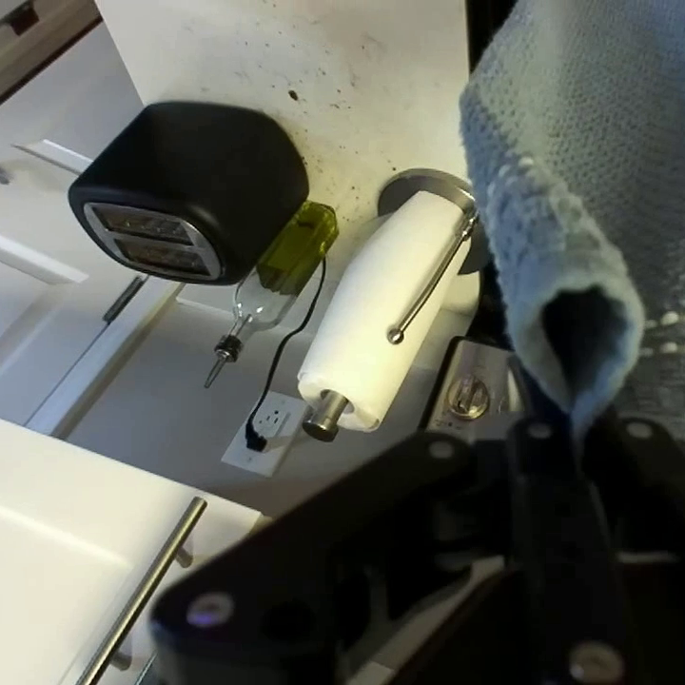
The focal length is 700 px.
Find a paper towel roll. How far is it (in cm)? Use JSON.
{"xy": [354, 364], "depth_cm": 73.5}
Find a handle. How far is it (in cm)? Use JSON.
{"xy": [397, 331], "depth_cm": 75.6}
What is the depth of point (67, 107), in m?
1.335
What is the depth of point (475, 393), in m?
0.842
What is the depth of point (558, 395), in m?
0.136
